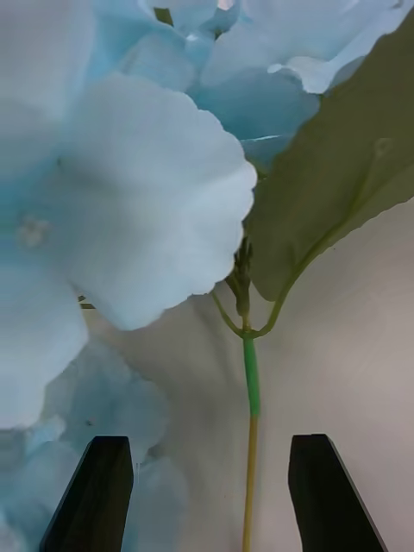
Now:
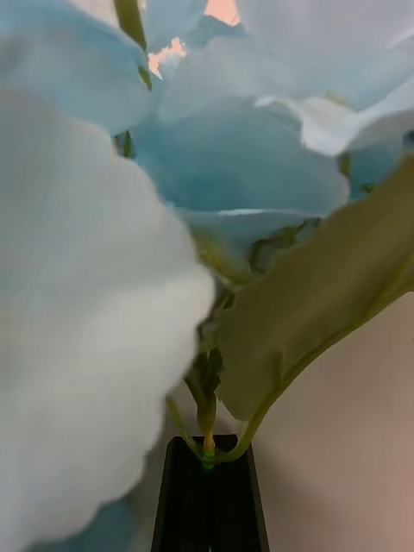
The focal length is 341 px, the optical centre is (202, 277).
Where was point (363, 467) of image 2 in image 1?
[303, 341]
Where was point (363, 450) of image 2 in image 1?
[303, 328]
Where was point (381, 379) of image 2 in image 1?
[314, 276]
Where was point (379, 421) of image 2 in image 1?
[313, 306]
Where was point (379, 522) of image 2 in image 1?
[314, 376]
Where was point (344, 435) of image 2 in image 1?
[289, 320]
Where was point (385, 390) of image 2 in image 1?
[317, 283]
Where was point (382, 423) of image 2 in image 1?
[315, 308]
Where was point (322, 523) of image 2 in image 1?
[276, 382]
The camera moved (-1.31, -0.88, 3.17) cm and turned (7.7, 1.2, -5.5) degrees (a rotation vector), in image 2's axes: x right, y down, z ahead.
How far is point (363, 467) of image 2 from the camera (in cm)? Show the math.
In image 1: (303, 341)
Lens distortion: small
With the camera's turn undone = (303, 341) rotated by (-7.7, -1.2, 5.5) degrees = (290, 399)
Disparity in x = 290 - 363 = -73 px
Pixels from centre = 290 - 202 = 88 px
Depth = (focal length * move right - pixels from centre * move ahead) / disparity = (341 * (-1.31) - 88 * 3.17) / (-73) = (-446.71 - 278.96) / (-73) = -725.67 / (-73) = 9.9 cm
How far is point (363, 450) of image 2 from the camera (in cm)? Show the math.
In image 1: (303, 328)
Lens distortion: small
With the camera's turn undone = (303, 328) rotated by (-7.7, -1.2, 5.5) degrees = (291, 385)
Disparity in x = 291 - 363 = -72 px
Pixels from centre = 291 - 202 = 89 px
Depth = (focal length * move right - pixels from centre * move ahead) / disparity = (341 * (-1.31) - 89 * 3.17) / (-72) = (-446.71 - 282.13) / (-72) = -728.84 / (-72) = 10.1 cm
